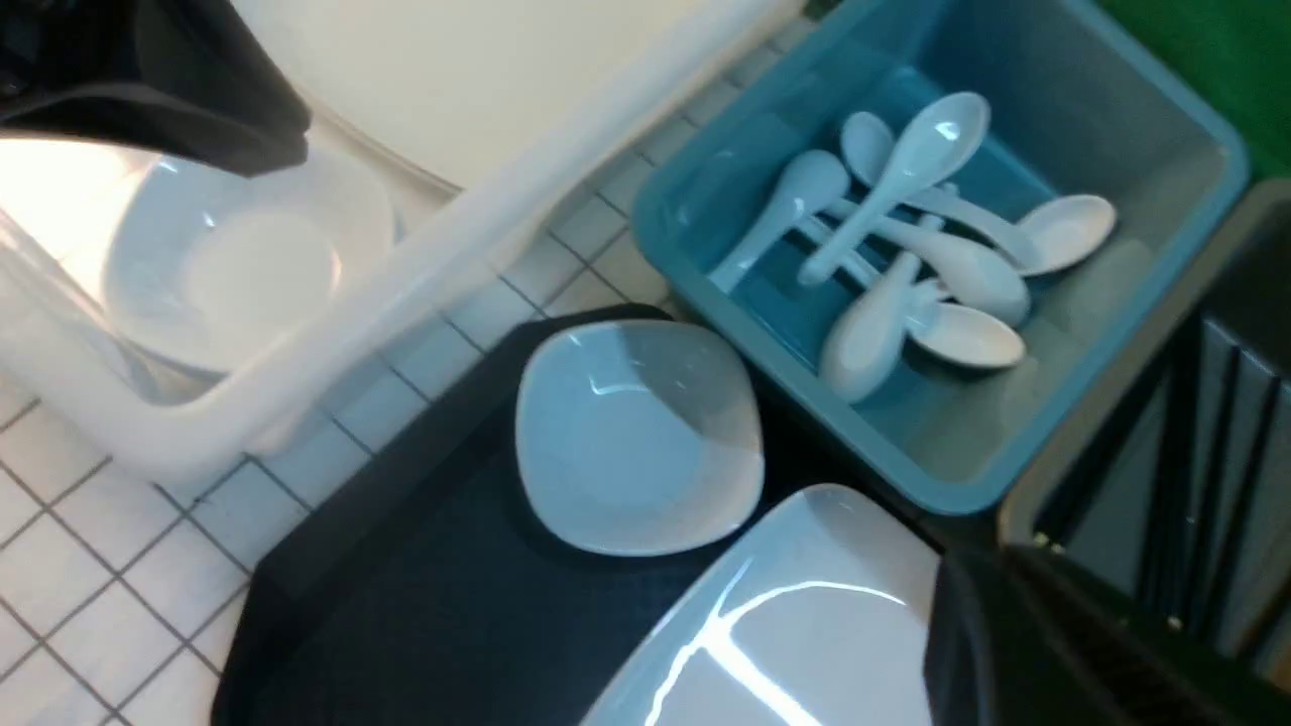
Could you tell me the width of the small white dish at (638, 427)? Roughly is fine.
Probably around 13 centimetres.
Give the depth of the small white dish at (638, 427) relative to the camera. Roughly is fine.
It's roughly 50 centimetres from the lens.
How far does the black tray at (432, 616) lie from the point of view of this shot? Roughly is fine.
45 centimetres from the camera.
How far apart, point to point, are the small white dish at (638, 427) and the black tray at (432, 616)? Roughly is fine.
About 14 centimetres.
